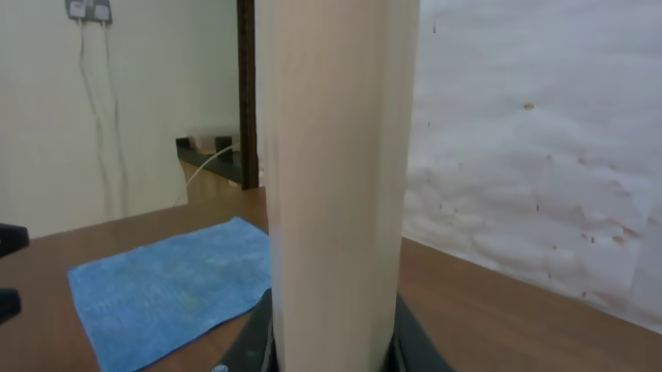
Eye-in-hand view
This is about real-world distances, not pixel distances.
The vector from the point at <62, 227> to the point at <78, 173> has a length of 0.244 m.
The distance separating the point at <176, 285> and the point at <286, 169> is roughly 0.508 m.
Relative to the camera, the point at <324, 192> sits at a depth of 0.061 m.
The estimated depth of the point at <421, 185> from the camera is 0.604 m.
The straight-line distance between the point at <431, 148> and the point at <421, 185> is 0.070 m.
The camera depth at the point at <78, 173> is 1.415 m.
Looking through the camera, the point at <176, 285> is about 0.497 m away.
